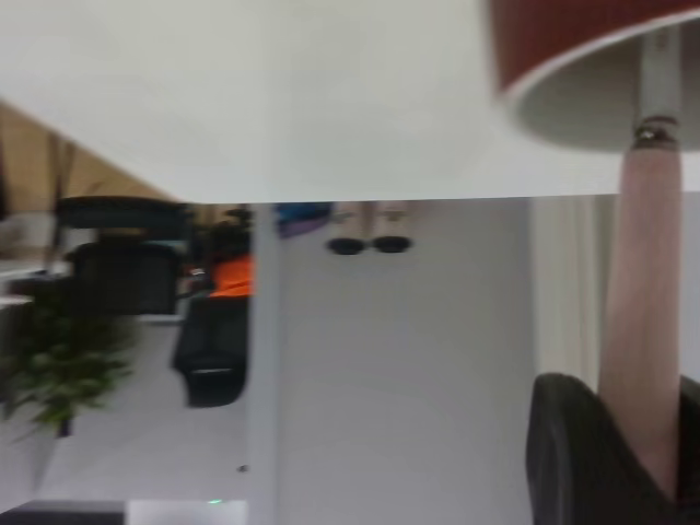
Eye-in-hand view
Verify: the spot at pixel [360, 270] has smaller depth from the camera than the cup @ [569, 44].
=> No.
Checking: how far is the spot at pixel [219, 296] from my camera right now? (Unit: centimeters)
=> Looks like 362.4 centimeters.
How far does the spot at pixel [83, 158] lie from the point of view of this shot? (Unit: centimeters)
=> Around 306.5 centimeters.
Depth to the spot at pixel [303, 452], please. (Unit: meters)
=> Around 1.607 meters.
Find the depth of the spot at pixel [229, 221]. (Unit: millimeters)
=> 3278 millimeters from the camera.
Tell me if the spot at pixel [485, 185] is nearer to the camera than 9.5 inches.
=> No.
